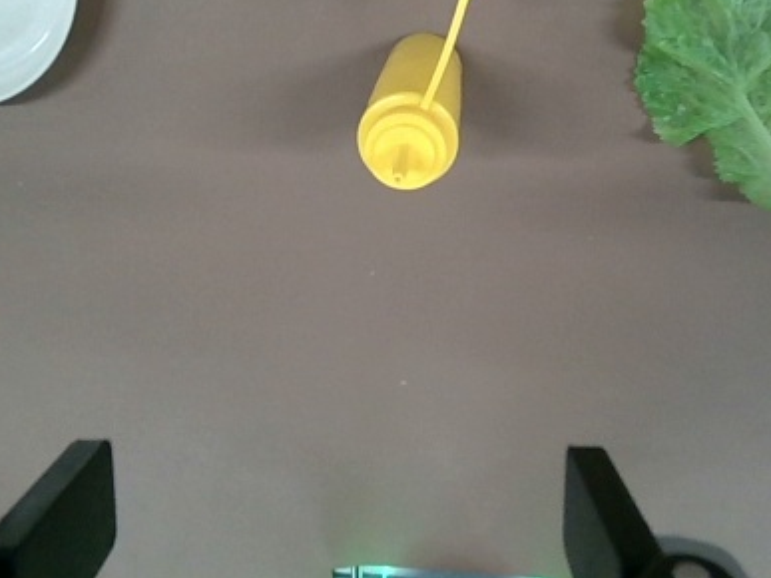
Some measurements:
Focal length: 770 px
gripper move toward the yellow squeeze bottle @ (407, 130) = Right 1.7 centimeters / up 6.2 centimeters / forward 19.0 centimeters
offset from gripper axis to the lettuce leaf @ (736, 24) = Right 20.9 centimeters / up 11.8 centimeters
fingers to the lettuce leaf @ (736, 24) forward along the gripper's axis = 29.4 centimeters
